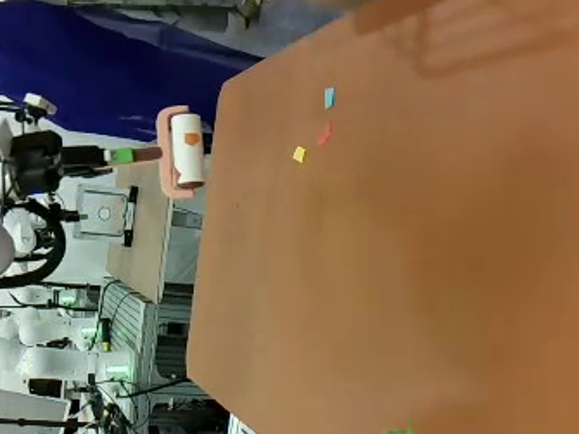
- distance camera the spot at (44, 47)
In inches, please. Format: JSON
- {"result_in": 69.9}
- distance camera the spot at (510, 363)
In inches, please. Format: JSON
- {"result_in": 19.6}
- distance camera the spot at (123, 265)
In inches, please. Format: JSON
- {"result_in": 91.3}
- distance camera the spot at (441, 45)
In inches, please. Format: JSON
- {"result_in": 25.3}
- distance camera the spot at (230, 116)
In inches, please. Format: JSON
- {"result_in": 50.8}
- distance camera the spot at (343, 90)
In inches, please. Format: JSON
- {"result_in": 33.1}
